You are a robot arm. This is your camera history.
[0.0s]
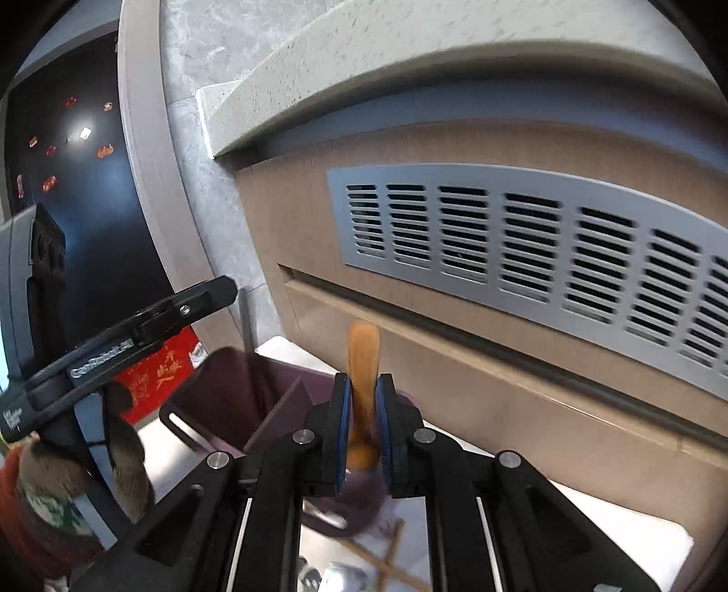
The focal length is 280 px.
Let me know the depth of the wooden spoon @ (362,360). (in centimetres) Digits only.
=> 11.7
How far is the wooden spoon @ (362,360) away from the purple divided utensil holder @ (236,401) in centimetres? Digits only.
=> 17.8
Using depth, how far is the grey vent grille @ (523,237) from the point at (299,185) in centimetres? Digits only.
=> 18.9
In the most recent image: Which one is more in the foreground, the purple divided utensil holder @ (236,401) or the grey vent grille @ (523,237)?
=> grey vent grille
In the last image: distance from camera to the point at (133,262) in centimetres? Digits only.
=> 122.9
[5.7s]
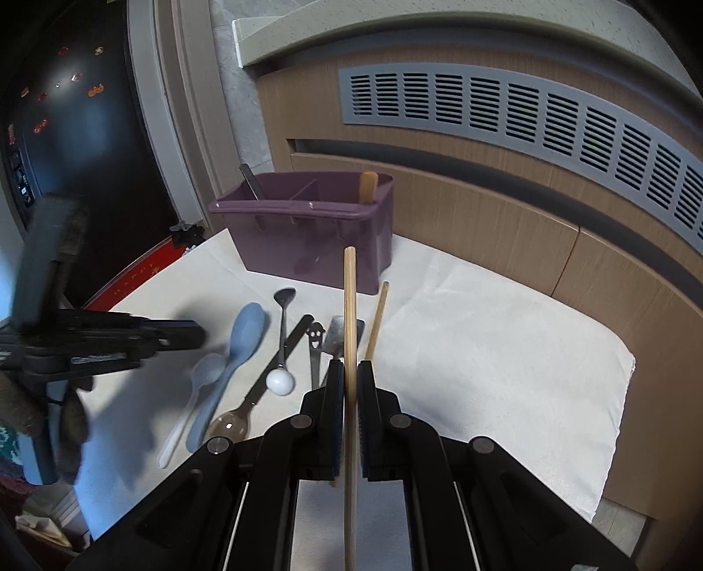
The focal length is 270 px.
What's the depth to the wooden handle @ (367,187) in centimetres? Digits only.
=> 18.6
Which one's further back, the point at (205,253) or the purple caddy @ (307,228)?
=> point at (205,253)
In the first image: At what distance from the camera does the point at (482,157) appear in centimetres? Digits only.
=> 11.1
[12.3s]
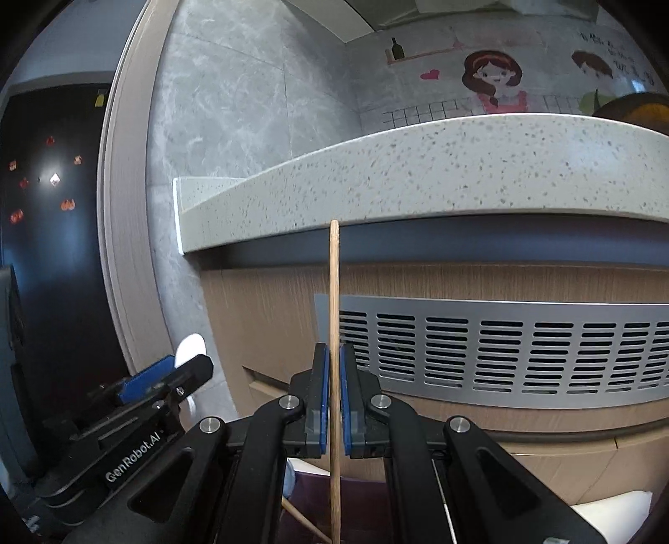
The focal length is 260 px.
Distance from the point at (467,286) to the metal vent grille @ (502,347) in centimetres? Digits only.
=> 4.8
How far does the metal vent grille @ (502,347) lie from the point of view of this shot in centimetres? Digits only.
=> 13.7
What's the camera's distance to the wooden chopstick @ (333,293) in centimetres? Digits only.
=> 12.6
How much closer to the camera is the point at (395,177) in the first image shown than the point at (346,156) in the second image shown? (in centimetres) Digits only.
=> 20.0
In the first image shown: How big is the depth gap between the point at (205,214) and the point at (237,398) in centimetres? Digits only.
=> 6.9
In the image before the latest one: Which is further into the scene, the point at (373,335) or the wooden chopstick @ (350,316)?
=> point at (373,335)
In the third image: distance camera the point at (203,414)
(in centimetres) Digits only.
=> 31.0
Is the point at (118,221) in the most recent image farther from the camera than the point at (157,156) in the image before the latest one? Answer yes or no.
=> no
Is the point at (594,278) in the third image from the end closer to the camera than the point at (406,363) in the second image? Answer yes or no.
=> yes
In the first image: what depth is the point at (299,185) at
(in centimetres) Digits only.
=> 22.7
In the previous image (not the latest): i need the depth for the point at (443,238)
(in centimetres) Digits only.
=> 31.9
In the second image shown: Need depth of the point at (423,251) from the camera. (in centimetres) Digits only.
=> 32.4
